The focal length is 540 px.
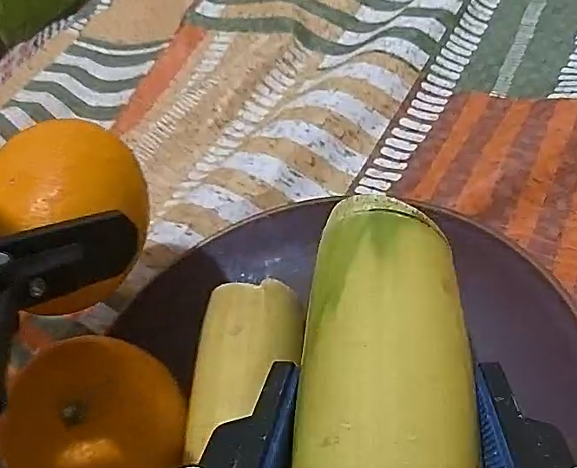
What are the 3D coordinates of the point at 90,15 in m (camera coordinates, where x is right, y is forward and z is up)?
(-0.182, 0.429, 0.192)

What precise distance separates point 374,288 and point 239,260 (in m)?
0.111

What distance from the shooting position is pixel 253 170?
0.249 meters

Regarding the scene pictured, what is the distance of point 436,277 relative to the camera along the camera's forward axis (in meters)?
0.116

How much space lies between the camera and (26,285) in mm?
114

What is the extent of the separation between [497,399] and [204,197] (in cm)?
17.9

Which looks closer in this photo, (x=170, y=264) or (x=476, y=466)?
(x=476, y=466)

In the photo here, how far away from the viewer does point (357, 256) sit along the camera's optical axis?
0.120 metres

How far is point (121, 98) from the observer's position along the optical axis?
0.346m

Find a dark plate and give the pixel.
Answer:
(534, 307)

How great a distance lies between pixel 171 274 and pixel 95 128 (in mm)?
77

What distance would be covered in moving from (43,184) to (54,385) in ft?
0.199

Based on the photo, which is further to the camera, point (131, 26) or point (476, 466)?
point (131, 26)

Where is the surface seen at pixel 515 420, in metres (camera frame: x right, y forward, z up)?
(0.040, 0.087, -0.034)

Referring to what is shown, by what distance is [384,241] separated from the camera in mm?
120

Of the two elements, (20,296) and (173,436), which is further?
(173,436)

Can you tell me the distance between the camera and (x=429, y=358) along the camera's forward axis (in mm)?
99

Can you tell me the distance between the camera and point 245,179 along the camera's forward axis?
0.247 m

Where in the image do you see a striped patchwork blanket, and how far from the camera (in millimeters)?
(570, 40), 256 millimeters
